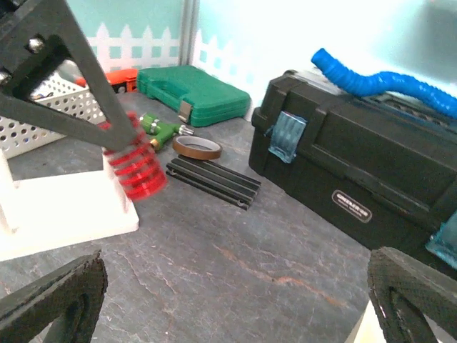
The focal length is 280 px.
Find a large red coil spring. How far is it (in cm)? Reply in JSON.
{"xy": [137, 168], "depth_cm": 16.4}
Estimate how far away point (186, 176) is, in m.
0.453
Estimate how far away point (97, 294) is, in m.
0.091
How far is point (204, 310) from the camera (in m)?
0.292
